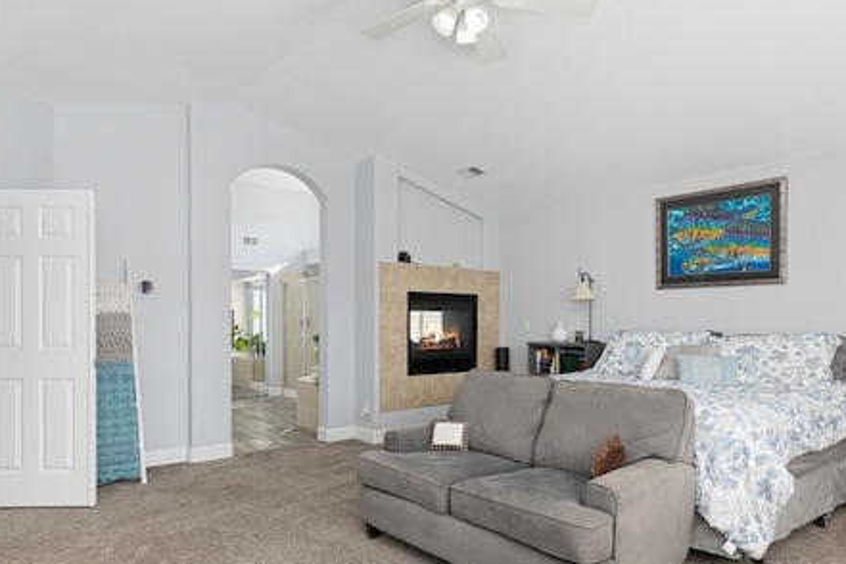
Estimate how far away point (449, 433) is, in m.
3.592
